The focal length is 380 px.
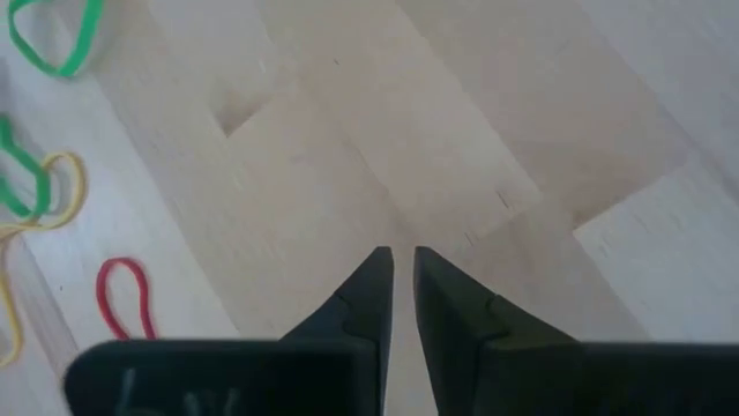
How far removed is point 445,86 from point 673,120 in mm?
76

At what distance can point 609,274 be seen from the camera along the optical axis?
126mm

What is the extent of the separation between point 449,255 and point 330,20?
108 mm

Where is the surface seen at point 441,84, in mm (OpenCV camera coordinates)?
(28, -47, 143)

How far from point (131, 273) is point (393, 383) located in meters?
0.14

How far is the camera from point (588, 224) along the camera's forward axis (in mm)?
128

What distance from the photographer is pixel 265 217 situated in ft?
0.54

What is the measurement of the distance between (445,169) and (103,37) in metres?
0.19

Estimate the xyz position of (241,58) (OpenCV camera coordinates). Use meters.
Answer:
(-0.056, -0.068, 0.168)

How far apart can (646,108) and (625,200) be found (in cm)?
3.1

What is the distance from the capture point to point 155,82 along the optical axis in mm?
182

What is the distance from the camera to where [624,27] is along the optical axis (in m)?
0.12

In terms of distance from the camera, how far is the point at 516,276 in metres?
0.14

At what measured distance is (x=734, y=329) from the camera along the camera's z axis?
4.59 inches

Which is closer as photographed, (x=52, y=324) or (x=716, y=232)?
(x=716, y=232)

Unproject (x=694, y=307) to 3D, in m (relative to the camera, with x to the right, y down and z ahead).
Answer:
(0.106, 0.032, 0.119)

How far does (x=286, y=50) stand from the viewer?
0.530 ft

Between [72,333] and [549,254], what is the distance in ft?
0.78

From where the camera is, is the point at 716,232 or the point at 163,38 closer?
the point at 716,232

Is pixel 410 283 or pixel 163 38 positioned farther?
pixel 163 38

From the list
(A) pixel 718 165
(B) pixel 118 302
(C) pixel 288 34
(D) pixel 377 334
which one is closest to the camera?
(D) pixel 377 334

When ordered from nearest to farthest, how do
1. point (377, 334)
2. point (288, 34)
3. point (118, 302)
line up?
point (377, 334) < point (288, 34) < point (118, 302)

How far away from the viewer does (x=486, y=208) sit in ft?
0.45
